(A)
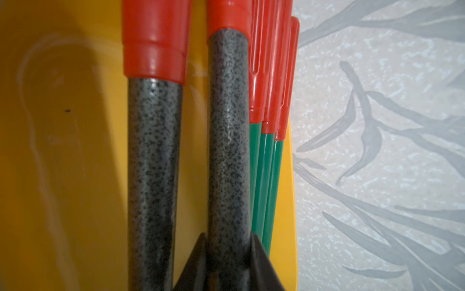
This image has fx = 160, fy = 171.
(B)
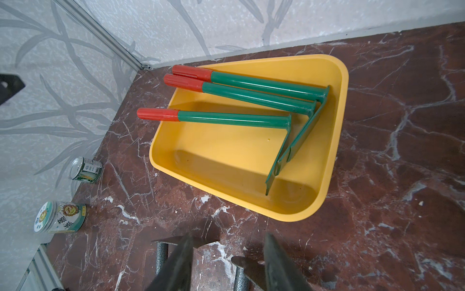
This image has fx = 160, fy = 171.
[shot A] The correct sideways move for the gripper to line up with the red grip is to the left.
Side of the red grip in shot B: left.
